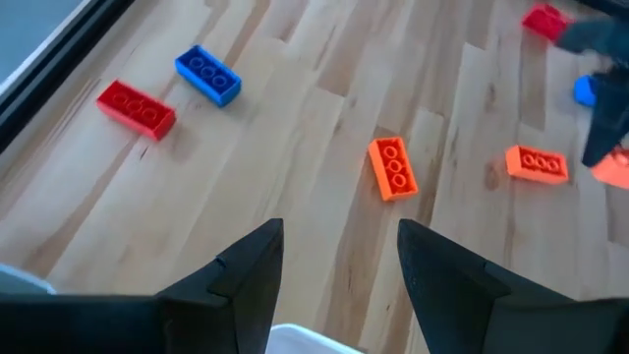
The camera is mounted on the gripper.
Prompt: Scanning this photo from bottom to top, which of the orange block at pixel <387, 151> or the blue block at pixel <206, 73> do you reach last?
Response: the blue block

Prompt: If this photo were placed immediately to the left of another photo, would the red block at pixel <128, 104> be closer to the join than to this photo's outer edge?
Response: no

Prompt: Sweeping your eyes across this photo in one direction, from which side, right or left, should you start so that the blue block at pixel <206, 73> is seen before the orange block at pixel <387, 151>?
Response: left

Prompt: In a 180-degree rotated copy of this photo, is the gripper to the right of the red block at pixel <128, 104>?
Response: no

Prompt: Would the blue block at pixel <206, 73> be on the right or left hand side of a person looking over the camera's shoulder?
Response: left

